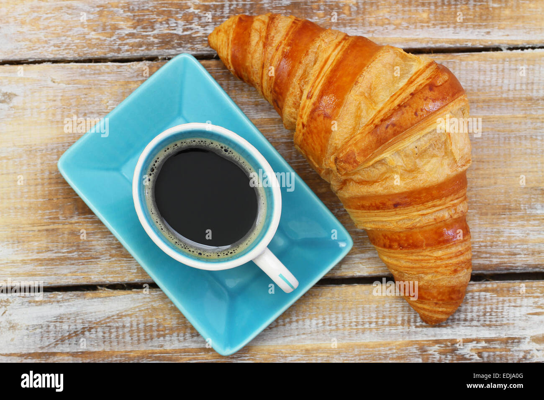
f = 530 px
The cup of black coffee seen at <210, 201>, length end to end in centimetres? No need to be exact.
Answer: 9 cm
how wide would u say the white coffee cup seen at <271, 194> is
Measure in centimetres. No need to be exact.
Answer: 6 cm
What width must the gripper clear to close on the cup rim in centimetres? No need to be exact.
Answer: 7 cm
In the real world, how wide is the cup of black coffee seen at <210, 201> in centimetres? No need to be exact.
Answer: 6 cm
